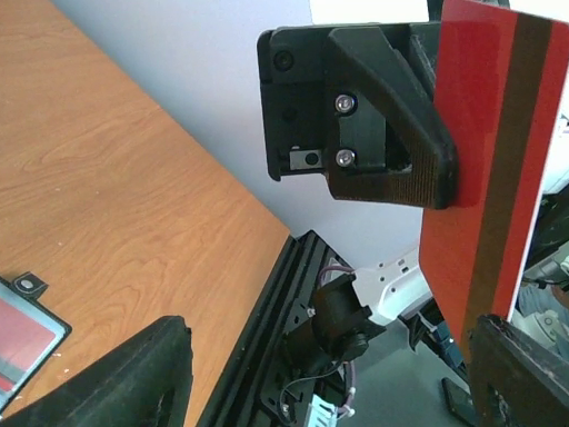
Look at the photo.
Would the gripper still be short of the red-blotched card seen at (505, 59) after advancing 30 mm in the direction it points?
no

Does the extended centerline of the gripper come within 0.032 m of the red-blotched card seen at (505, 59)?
no

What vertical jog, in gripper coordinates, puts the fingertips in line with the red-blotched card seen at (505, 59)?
58 mm up

